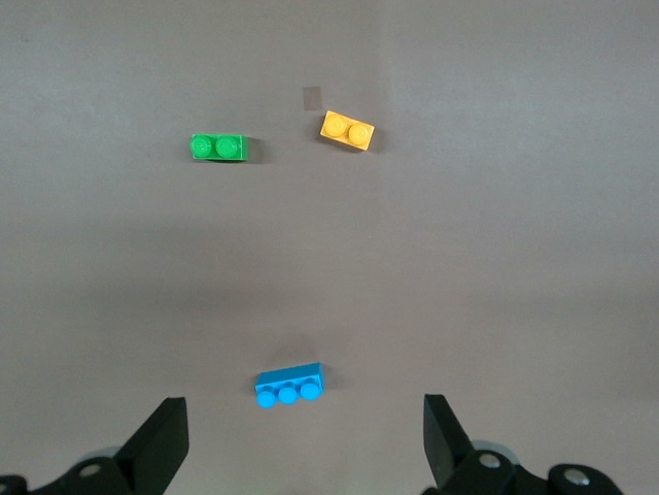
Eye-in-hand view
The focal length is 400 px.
What advance is still needed to bring the fingertips level with the green brick seen at 207,146, in cm?
~33.9 cm.
What advance is still needed to bring the fingertips level with the blue brick seen at 284,386, in cm?
~38.9 cm.
What advance is still needed to bring the fingertips level with the yellow block, in cm?
~34.4 cm.
sideways + vertical offset from gripper axis to the green brick seen at 207,146
(in cm)
14.4 cm to the left, 16.2 cm up.
